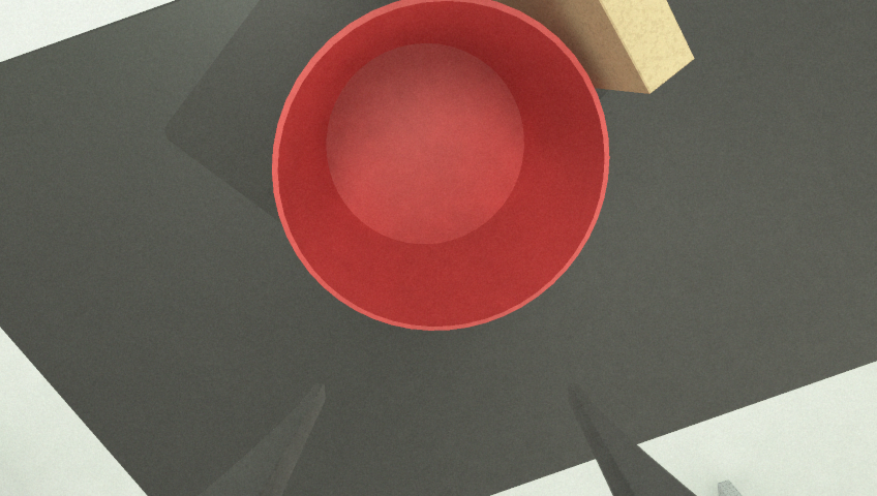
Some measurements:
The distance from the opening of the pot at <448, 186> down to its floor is 0.131 m.
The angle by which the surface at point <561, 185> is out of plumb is 7 deg.
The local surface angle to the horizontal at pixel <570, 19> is 90 deg.
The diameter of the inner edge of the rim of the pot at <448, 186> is 0.225 m.
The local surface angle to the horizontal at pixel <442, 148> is 0 deg.
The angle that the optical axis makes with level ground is 67 deg.
